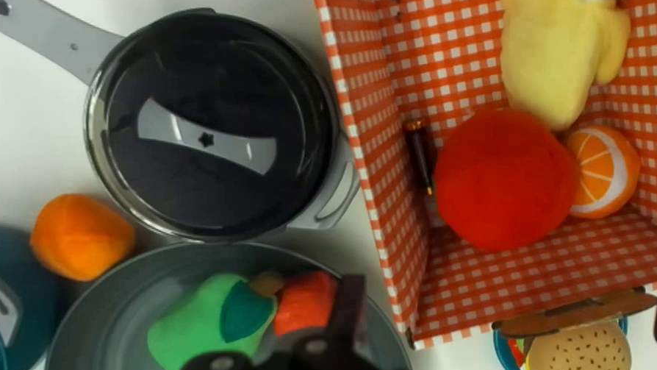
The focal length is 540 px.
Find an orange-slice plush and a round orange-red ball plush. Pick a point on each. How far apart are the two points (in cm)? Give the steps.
Orange-slice plush: at (605, 170), depth ≈ 31.4 cm
Round orange-red ball plush: at (505, 177), depth ≈ 28.7 cm
Difference across the image ≈ 6.3 cm
Depth difference = 31.4 - 28.7 = 2.7 cm
Distance = sqrt(difference across the image^2 + depth difference^2) = sqrt(6.3^2 + 2.7^2) = 6.9 cm
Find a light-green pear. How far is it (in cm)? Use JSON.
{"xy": [198, 325], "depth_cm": 32.0}
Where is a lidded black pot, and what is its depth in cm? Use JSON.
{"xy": [209, 134], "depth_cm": 25.3}
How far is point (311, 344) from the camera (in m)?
0.115
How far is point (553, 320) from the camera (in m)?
0.276
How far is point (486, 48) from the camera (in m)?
0.337
